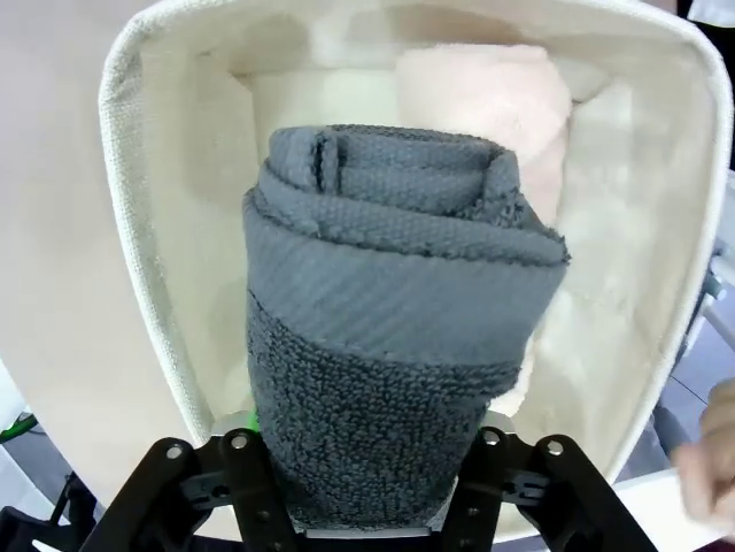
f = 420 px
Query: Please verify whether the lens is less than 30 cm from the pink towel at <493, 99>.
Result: Yes.
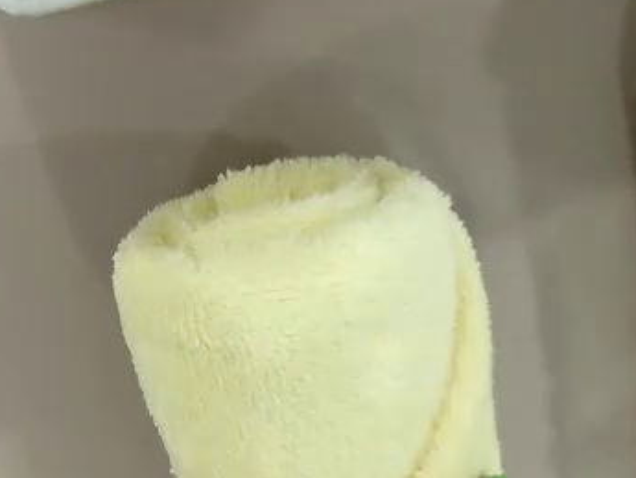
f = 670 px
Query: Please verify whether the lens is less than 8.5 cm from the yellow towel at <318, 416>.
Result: No.
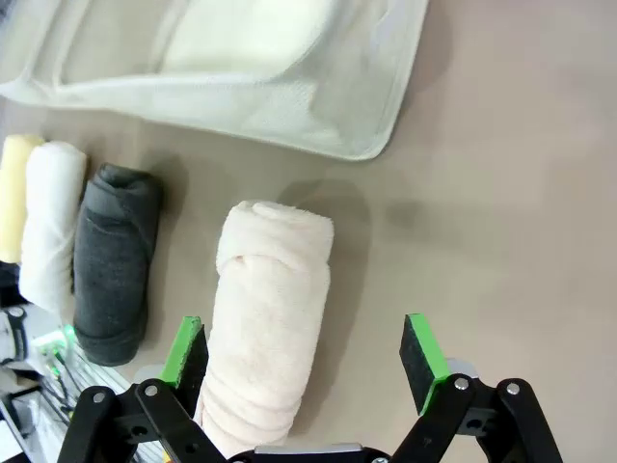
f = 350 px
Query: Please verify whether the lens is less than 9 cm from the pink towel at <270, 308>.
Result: No.
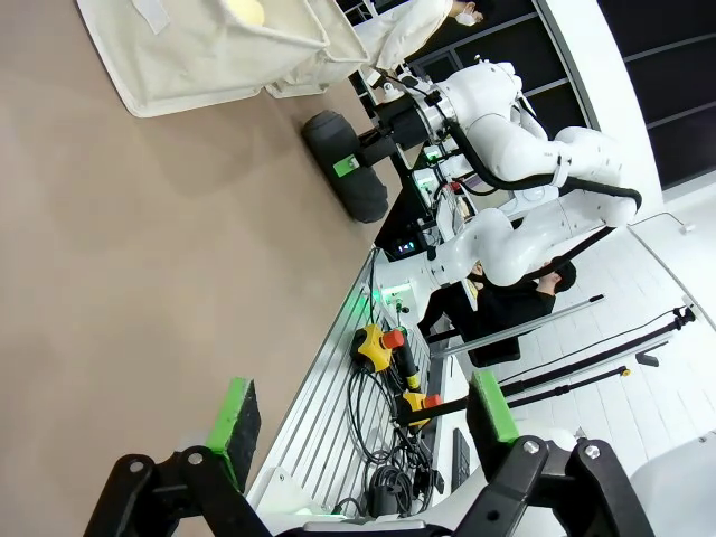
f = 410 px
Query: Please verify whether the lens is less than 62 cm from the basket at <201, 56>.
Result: Yes.
